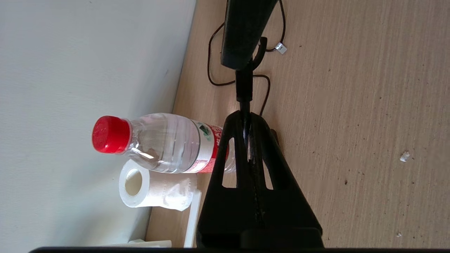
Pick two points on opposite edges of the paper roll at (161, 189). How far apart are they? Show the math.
True span ≈ 12.2 cm
Edges: (119, 180), (192, 197)
Apparent span = √((192 − 119)² + (197 − 180)²) = 75 px
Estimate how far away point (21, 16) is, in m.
0.292
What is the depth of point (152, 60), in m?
0.441
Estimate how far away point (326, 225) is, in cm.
27.9
